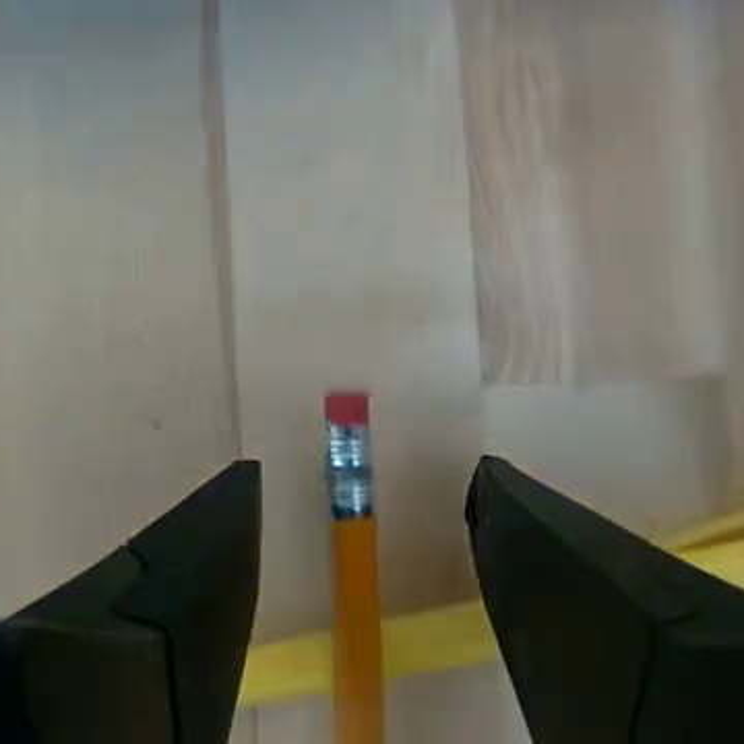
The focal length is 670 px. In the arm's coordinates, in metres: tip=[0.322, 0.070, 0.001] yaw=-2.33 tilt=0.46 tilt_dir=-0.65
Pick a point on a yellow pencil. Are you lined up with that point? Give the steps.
Yellow pencil: at (356, 610)
Going straight down, the gripper lands at: (363, 486)
Error right in the picture ~ -0.002 m
Error up in the picture ~ -0.021 m
Picture right, in the arm's axes = (cos(yaw), sin(yaw)) = (cos(-2.33), sin(-2.33)) = (-0.688, -0.725)
Picture up, in the arm's axes = (-sin(yaw), cos(yaw)) = (0.725, -0.688)
Move = error right * picture right + error up * picture up = -0.002 * (-0.688, -0.725) + (-0.021) * (0.725, -0.688) = (-0.014, 0.016) m
New position = tip + move = (0.322, 0.070) + (-0.014, 0.016) = (0.308, 0.086) m
Length of the move = sqrt((-0.014)**2 + 0.016**2) = 0.021 m
Lined up (within 0.02 m)? 0.021 >= 0.02, so no
